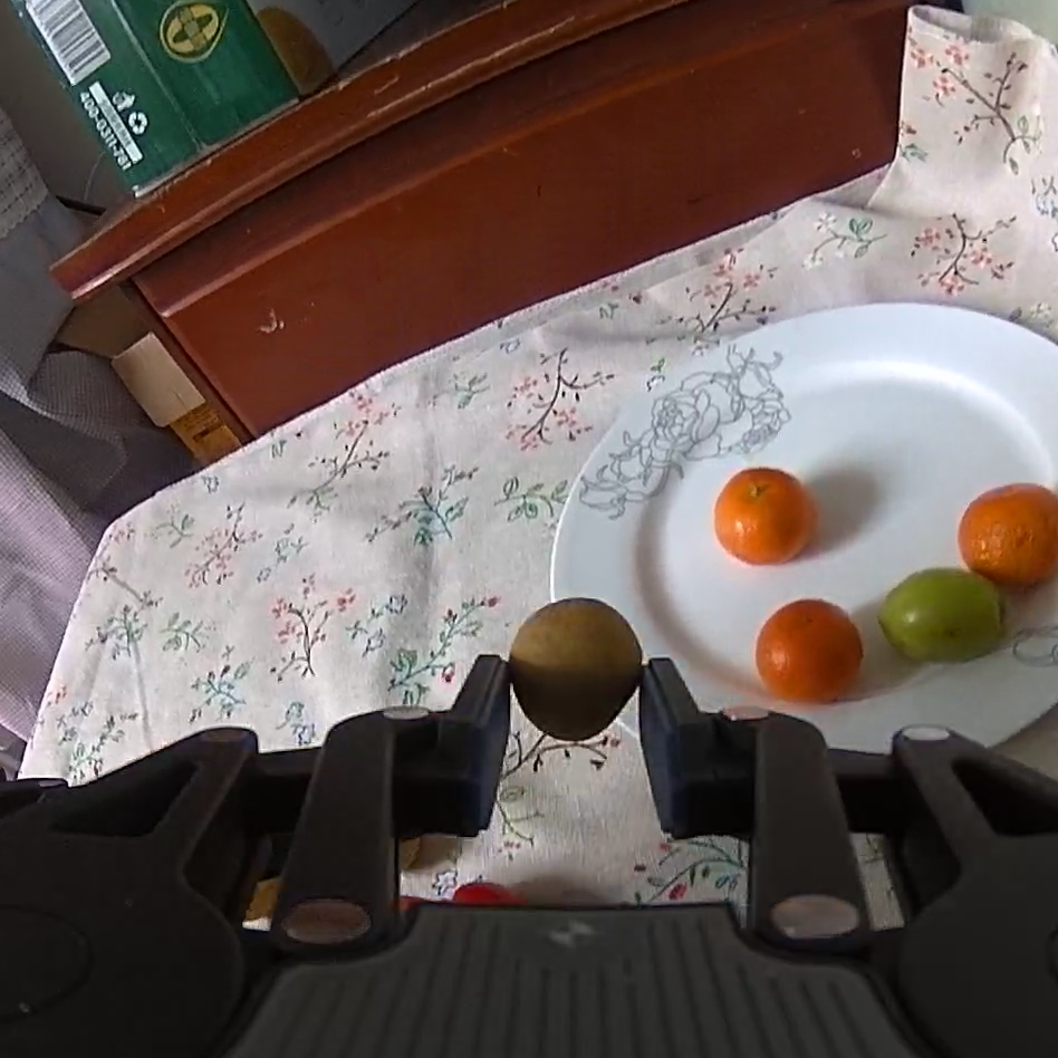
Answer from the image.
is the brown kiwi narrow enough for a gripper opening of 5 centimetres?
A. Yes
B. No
A
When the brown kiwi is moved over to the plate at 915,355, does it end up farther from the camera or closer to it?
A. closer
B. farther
B
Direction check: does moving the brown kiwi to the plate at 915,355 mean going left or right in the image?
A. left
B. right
B
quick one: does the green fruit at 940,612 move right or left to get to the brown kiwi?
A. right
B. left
B
